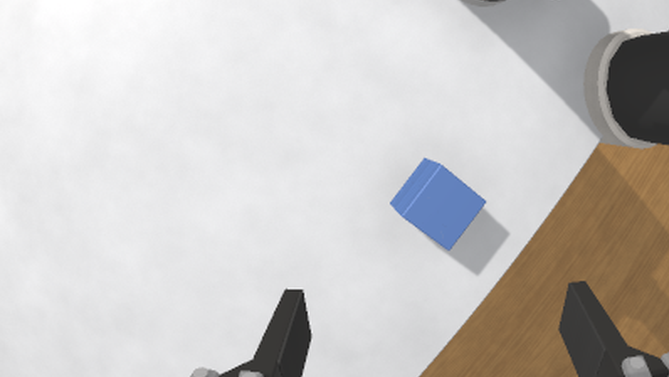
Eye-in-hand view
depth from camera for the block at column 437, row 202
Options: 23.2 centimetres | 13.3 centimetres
23.2 centimetres
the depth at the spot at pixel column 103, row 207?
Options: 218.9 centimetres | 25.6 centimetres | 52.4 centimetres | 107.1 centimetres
25.6 centimetres
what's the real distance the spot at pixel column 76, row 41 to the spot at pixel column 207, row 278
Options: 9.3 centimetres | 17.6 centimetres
17.6 centimetres
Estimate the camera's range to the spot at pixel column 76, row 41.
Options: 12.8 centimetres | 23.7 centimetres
23.7 centimetres
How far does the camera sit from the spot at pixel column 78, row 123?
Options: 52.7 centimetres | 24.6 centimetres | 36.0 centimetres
24.6 centimetres
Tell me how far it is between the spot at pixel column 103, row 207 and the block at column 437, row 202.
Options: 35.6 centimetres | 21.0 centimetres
21.0 centimetres
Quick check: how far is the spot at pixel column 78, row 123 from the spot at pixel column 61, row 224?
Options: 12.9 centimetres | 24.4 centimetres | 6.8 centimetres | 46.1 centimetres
6.8 centimetres
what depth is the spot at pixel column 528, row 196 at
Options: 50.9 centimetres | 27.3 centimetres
27.3 centimetres
